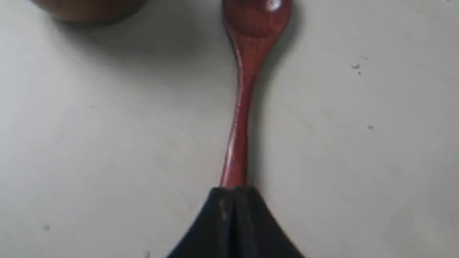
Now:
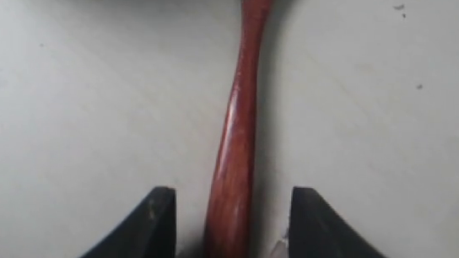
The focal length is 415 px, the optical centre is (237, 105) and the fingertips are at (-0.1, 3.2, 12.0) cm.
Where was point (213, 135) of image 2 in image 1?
[216, 169]
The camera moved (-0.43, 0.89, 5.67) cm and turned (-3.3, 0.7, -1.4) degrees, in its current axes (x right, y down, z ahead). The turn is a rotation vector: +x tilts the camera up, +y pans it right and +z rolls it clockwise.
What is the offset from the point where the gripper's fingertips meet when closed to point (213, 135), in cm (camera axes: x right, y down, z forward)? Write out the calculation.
Same point in image 1: (216, 169)
Lens distortion: small
Without the rotation = (216, 169) rotated by (3.3, -0.7, 1.4) degrees = (210, 144)
Shift in y = 144 - 135 = 9 px, too small to triangulate
Depth by eye ≈ 14.8 cm
Right of the camera = (x - centre x) · depth / focal length = (213 - 237) · 14.8 / 415 = -0.9 cm
Down from the camera = (y - centre y) · depth / focal length = (135 - 105) · 14.8 / 415 = 1.1 cm
From the fingertips = (right, down, depth) - fingertips = (-0.9, 1.1, 14.8) - (-0.1, 3.2, 12.0) = (-0.8, -2.1, 2.8) cm
Would the fingertips close on that exact spot? no
